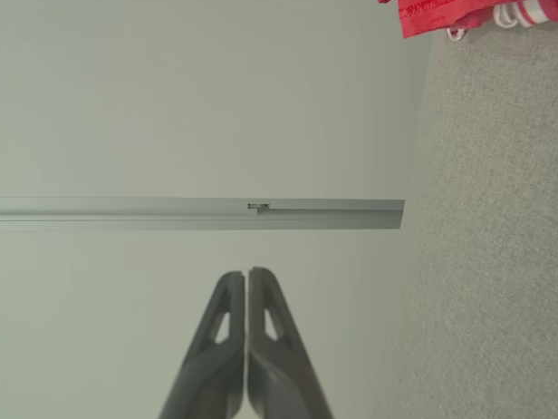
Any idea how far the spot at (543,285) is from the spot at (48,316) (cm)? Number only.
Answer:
78.4
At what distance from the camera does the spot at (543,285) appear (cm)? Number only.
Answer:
20.8
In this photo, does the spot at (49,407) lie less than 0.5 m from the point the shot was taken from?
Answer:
No
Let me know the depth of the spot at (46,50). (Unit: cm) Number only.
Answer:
60.9
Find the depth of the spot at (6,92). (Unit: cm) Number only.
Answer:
62.3
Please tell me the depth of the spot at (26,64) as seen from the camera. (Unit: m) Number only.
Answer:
0.612
